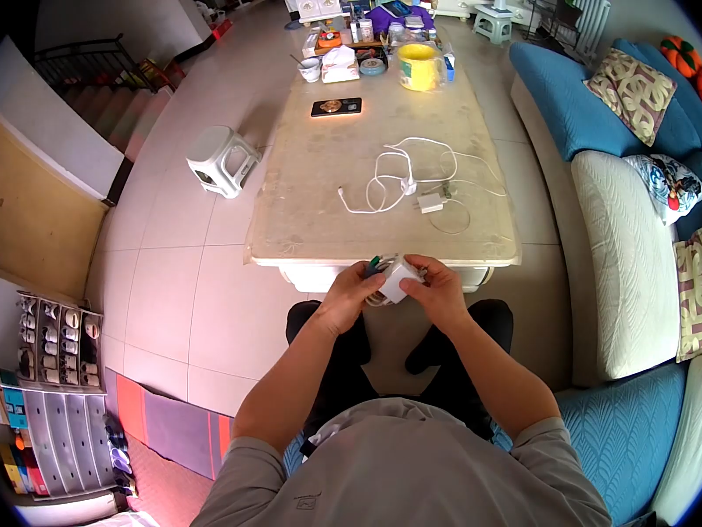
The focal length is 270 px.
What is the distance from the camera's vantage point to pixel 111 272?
1322mm

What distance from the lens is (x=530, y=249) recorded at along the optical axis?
94.4 centimetres

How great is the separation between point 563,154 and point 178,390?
2037mm

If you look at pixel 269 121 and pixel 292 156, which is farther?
pixel 269 121

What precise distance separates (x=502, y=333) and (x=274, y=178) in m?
0.71

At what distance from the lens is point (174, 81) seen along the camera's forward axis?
1919 mm

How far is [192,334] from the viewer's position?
1113 mm

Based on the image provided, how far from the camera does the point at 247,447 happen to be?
265 millimetres

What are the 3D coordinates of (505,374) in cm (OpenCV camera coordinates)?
(21.6, 15.5, 31.2)

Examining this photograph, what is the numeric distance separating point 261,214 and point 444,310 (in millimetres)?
546

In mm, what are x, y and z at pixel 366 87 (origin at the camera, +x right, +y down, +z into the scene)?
(54, -614, 802)

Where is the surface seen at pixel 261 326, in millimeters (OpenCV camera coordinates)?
(-409, 286, 1173)

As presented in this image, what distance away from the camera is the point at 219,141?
3.590 ft

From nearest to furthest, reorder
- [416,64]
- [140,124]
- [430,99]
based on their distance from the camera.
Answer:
[416,64] < [430,99] < [140,124]

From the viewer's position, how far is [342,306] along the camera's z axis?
370 millimetres

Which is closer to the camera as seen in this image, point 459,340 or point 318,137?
point 459,340

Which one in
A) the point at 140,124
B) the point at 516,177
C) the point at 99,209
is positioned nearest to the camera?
the point at 516,177

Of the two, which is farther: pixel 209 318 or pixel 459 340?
pixel 209 318

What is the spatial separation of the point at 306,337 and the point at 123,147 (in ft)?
8.00

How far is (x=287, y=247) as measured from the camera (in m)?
0.65

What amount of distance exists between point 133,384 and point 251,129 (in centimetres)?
169.4

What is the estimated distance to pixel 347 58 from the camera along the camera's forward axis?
0.76 m

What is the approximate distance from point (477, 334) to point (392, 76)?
88.9cm
